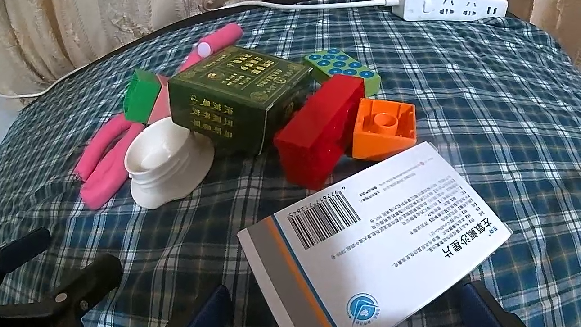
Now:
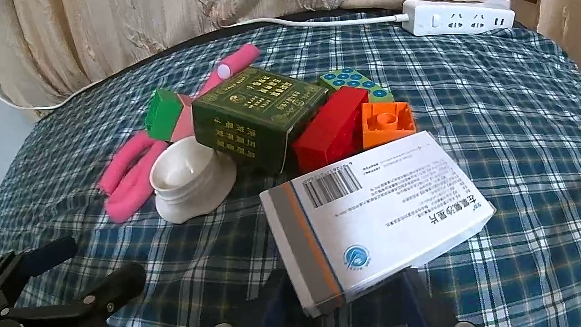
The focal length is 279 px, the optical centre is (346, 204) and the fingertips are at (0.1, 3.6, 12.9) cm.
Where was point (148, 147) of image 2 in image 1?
[125, 129]
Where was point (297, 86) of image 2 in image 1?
[279, 64]
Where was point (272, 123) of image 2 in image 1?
[250, 100]
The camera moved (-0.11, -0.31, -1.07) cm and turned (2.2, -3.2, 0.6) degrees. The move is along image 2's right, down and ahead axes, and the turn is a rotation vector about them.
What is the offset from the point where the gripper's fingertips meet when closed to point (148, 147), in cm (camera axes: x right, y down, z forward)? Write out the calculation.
Same point in image 1: (125, 129)
Lens distortion: too large to triangulate
Estimated depth ≈ 18.1 cm
Right of the camera ≈ -16.2 cm
Down from the camera ≈ -4.7 cm
Offset = (right, down, depth) - fingertips = (-16.2, -4.7, 18.1) - (0.1, 3.6, 12.9) = (-16.3, -8.3, 5.2) cm
Would closing now pinch that exact spot? no
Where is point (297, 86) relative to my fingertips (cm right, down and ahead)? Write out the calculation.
Same point in image 1: (279, 64)
Lens distortion: too large to triangulate
Estimated depth ≈ 17.2 cm
Right of the camera ≈ -3.3 cm
Down from the camera ≈ -7.8 cm
Offset = (right, down, depth) - fingertips = (-3.3, -7.8, 17.2) - (0.1, 3.6, 12.9) = (-3.4, -11.4, 4.3) cm
Would closing now pinch that exact spot? no
